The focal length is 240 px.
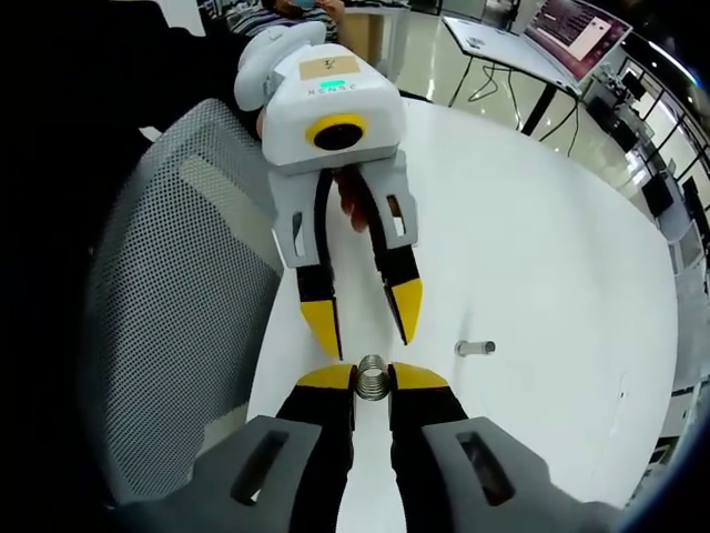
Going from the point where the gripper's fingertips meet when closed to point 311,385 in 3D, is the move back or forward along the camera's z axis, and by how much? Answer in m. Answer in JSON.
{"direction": "back", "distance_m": 0.043}

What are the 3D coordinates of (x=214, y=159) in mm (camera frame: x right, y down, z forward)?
(-130, -91, 160)

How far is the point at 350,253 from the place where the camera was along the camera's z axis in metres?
0.252

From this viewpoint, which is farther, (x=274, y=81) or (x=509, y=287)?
(x=509, y=287)

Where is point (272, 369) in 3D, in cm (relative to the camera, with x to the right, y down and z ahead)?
(-9.2, 10.6, 20.8)

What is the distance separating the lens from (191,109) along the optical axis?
0.385ft

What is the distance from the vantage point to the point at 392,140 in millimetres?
106

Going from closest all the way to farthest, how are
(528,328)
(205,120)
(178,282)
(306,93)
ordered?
1. (306,93)
2. (205,120)
3. (178,282)
4. (528,328)

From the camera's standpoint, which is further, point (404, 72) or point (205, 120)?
point (404, 72)

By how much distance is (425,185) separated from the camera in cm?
28.6

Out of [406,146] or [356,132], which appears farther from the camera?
[406,146]

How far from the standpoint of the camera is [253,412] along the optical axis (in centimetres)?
19.1

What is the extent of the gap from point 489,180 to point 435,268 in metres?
0.173

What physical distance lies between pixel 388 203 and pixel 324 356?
0.155 metres

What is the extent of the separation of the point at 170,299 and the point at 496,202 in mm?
388

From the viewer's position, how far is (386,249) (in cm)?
14.7

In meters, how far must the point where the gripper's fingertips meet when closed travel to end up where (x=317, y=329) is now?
0.045

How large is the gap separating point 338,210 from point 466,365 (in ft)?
0.733

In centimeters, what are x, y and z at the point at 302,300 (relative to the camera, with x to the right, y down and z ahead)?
(-3.9, 2.3, 14.5)

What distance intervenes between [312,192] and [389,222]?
0.167ft

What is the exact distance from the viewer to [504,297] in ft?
0.765

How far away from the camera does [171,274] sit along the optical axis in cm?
14.7

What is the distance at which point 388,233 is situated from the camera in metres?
0.145

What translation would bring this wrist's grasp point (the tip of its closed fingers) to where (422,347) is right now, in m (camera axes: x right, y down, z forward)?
(0.053, 0.019, 0.091)

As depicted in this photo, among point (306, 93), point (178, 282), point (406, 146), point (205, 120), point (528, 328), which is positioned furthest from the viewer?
point (406, 146)

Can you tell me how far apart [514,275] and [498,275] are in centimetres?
2.4

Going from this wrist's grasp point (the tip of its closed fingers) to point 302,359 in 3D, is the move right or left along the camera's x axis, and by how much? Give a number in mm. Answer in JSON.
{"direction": "left", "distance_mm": 64}
